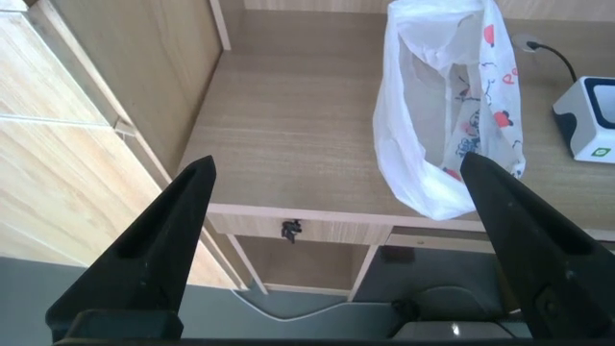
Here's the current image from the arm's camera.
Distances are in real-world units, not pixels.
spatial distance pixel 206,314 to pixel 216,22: 34.7 inches
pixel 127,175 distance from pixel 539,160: 23.6 inches
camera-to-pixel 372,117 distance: 20.2 inches
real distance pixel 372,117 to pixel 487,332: 34.8 inches
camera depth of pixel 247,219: 19.5 inches
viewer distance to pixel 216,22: 22.0 inches
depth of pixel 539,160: 18.3 inches
